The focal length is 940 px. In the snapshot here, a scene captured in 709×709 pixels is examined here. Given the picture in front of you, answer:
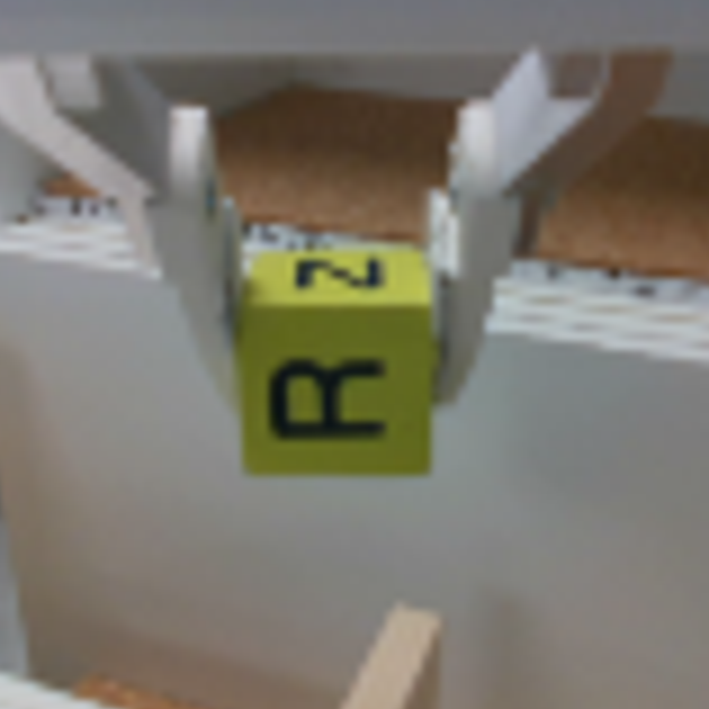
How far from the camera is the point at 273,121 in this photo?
0.645m

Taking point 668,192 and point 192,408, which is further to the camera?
point 668,192

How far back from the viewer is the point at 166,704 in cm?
47.5

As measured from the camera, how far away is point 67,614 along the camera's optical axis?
48.3cm

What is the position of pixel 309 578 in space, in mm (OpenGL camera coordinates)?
(-20, -99, -417)

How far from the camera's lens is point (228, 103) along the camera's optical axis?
0.638 metres

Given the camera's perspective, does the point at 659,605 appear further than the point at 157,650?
No

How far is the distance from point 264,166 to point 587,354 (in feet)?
0.896

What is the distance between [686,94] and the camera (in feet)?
2.233

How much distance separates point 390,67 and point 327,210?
0.878 ft

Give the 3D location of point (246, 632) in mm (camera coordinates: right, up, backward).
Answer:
(-50, -130, -442)

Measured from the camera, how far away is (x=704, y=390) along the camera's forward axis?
1.071 feet

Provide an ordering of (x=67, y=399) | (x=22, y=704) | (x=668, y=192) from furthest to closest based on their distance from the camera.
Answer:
(x=668, y=192) → (x=67, y=399) → (x=22, y=704)

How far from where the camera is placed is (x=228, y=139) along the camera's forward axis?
599 mm

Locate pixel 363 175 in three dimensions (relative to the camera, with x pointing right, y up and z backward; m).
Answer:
(0.005, 0.102, -0.537)

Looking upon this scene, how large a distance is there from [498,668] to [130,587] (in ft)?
0.592

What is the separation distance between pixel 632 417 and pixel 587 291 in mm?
61

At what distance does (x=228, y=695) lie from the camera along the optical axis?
46.2 centimetres

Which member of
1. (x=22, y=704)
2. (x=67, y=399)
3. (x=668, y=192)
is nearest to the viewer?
(x=22, y=704)

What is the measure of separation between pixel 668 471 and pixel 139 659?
0.281 metres

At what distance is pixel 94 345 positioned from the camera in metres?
0.411

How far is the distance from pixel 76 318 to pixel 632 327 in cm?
23.1
